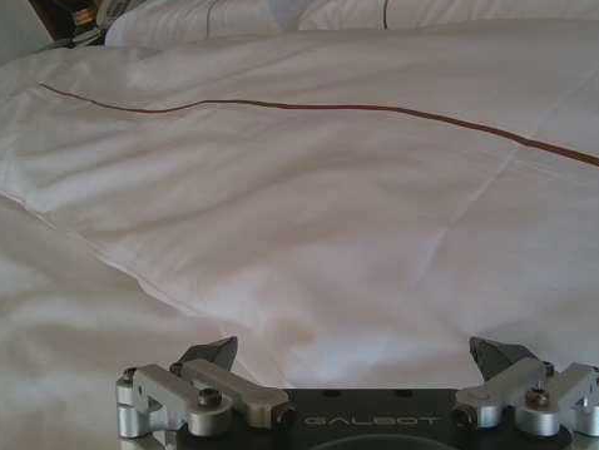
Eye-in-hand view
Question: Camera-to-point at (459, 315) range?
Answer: 21.1 cm

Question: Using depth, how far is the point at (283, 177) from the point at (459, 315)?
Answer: 15.5 cm

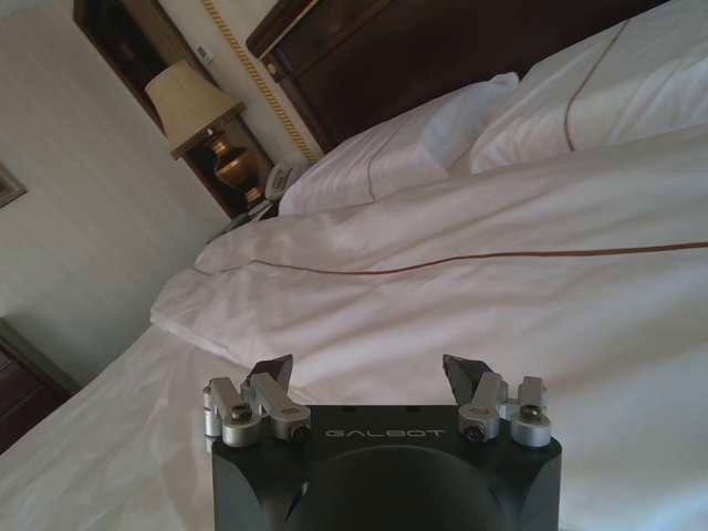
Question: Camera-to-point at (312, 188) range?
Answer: 142.1 cm

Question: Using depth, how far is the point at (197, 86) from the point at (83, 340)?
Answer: 193.4 cm

